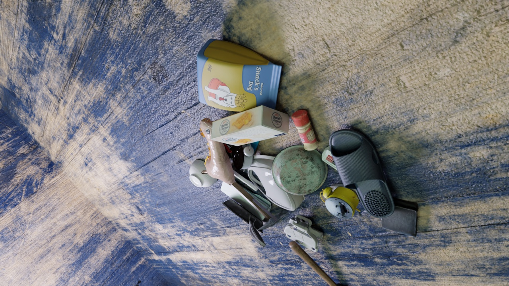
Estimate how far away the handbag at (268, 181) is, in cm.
115.8
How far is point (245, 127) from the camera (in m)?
0.976
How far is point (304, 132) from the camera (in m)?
0.924
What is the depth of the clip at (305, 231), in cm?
122.7
